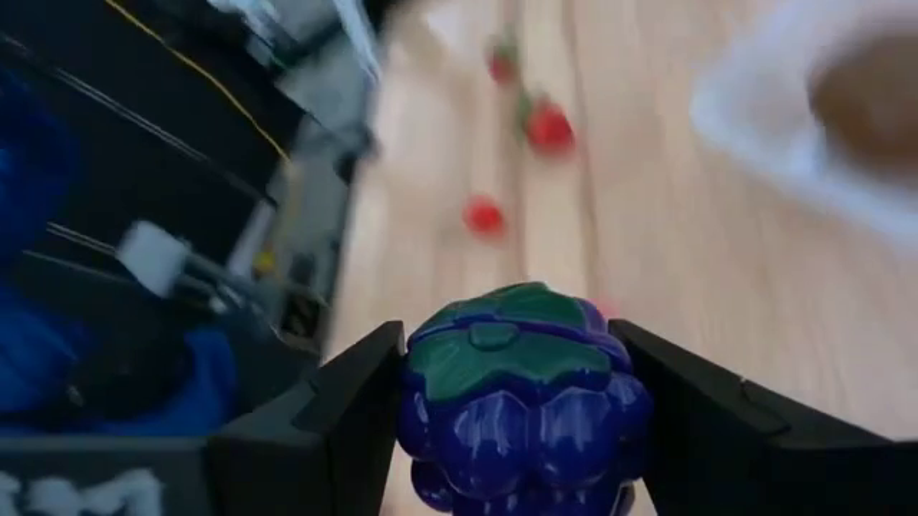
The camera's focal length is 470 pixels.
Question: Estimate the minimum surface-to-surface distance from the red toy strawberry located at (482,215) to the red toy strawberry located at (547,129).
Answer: Roughly 4.5 centimeters.

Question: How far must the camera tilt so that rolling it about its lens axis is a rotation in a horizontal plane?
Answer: Roughly 45 deg.

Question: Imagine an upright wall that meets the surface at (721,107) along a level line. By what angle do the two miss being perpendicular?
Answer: Roughly 1 deg.

